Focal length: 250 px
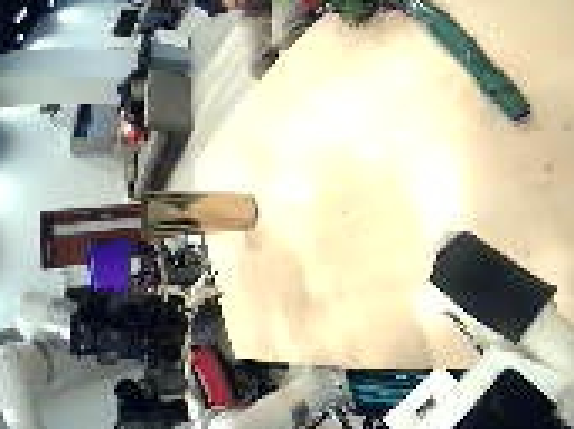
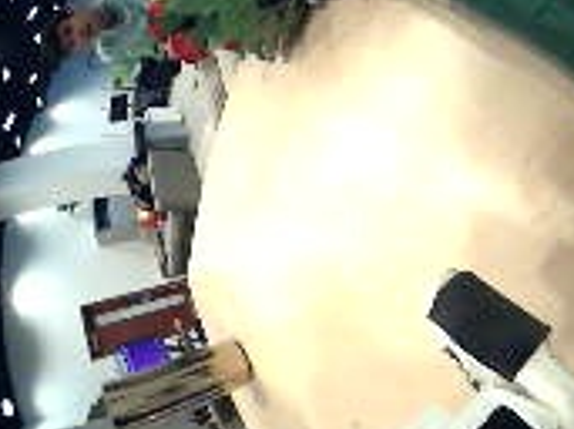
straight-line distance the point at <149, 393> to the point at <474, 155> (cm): 53.1
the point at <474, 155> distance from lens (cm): 11.3
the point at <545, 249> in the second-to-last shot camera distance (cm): 21.8
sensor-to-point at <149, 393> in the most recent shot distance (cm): 34.6
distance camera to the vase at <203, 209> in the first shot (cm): 59.6
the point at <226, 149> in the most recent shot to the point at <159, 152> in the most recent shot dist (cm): 296.0
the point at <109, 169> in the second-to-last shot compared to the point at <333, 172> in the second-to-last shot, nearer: point at <333, 172> in the second-to-last shot
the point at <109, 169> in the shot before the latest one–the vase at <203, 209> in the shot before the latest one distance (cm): 419.1
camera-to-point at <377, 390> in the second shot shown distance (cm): 18.0
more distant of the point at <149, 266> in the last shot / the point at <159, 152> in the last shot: point at <149, 266> in the last shot
